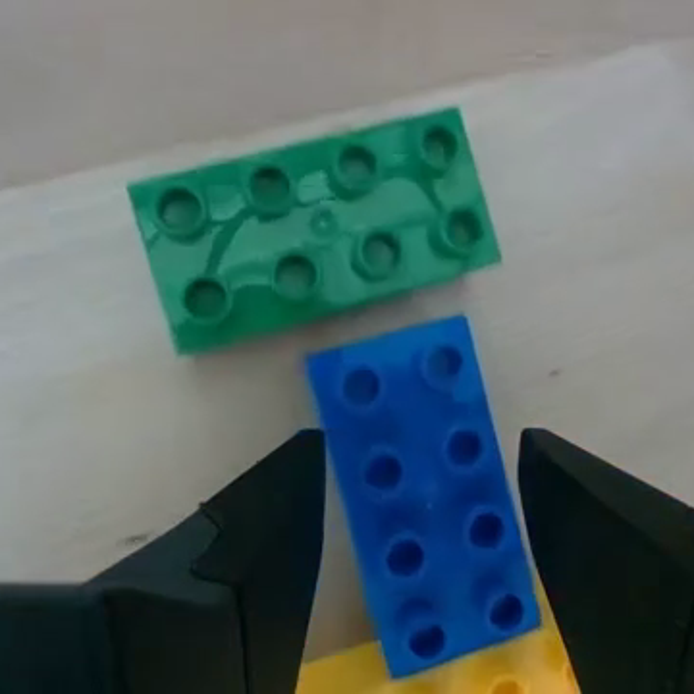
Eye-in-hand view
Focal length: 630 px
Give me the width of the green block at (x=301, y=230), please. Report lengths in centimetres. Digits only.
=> 3
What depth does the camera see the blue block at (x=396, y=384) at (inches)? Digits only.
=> 5
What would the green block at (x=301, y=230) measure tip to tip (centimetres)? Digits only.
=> 7
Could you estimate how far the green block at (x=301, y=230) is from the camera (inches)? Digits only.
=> 5
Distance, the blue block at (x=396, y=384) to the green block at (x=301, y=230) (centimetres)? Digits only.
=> 3
